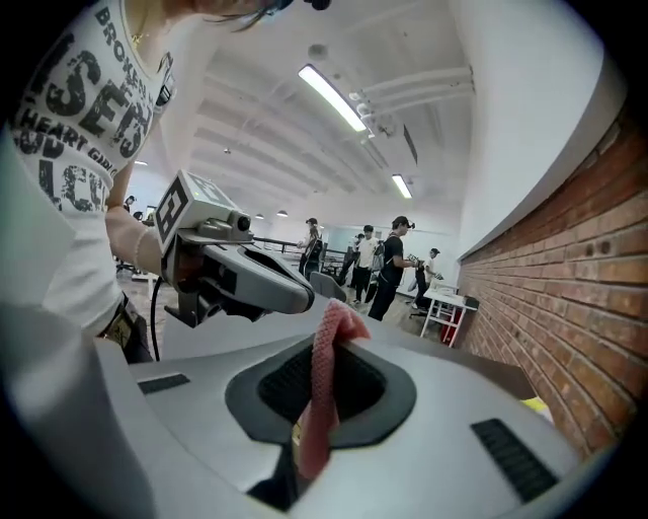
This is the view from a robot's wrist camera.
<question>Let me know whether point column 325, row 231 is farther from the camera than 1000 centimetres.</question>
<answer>No.</answer>
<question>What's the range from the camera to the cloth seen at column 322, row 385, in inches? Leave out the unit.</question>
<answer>2.9</answer>
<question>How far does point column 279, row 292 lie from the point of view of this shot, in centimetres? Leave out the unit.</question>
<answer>11.2</answer>
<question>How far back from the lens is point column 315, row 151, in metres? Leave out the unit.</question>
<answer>3.433</answer>
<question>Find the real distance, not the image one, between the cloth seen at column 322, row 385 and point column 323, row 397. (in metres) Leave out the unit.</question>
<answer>0.009</answer>
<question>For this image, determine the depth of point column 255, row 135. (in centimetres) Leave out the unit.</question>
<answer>282.8</answer>
